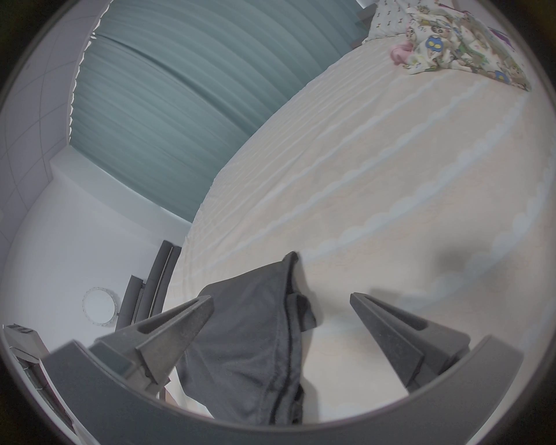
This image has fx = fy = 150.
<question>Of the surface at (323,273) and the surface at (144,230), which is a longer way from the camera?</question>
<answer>surface at (144,230)</answer>
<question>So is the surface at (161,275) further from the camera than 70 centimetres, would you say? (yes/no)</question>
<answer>Yes.</answer>
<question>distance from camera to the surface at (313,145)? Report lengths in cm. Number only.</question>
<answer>28</answer>
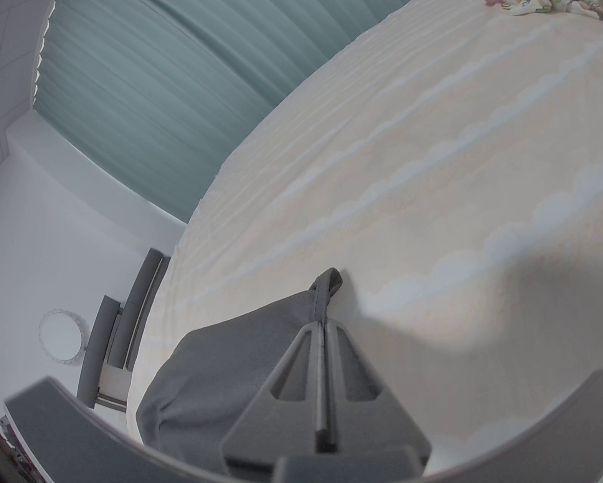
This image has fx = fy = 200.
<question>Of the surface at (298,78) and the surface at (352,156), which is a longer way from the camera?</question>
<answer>surface at (298,78)</answer>
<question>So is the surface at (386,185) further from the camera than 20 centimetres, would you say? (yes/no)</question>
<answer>No.</answer>
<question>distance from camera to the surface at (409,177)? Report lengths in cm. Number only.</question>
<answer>12</answer>
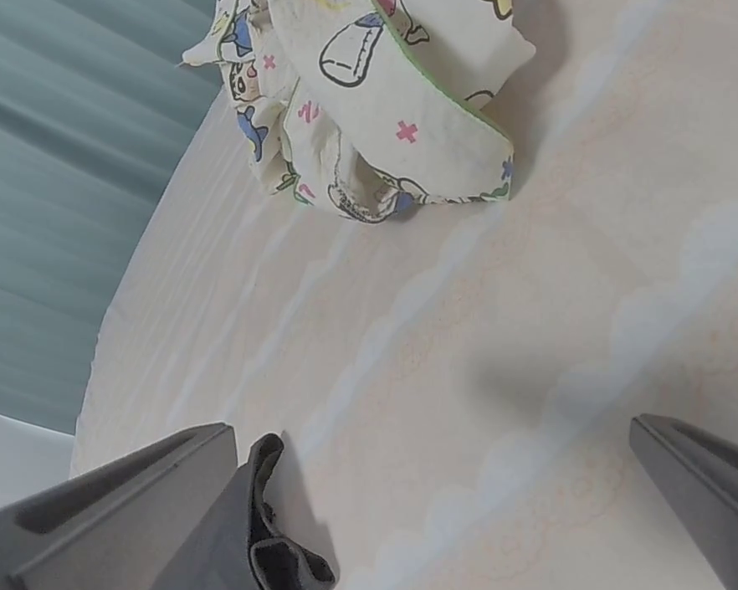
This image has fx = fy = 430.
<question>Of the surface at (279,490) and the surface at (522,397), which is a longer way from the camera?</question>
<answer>surface at (279,490)</answer>
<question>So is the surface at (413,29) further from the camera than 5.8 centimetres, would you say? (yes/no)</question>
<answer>Yes.</answer>
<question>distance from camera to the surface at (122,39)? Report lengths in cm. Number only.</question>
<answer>116</answer>
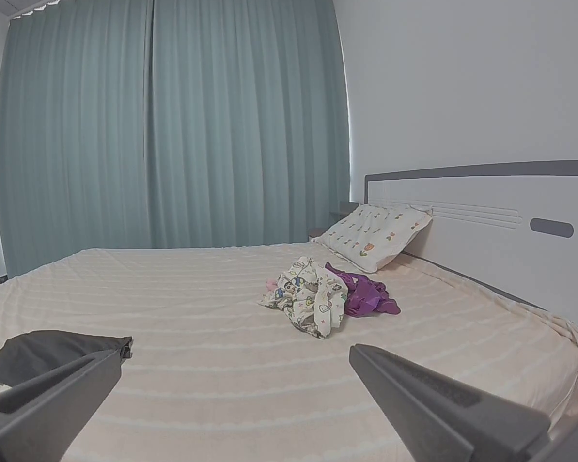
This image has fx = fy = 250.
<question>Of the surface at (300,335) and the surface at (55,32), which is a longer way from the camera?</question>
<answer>surface at (55,32)</answer>
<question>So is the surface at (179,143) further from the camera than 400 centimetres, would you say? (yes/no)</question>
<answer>No.</answer>
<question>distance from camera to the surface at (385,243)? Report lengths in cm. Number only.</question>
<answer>115</answer>
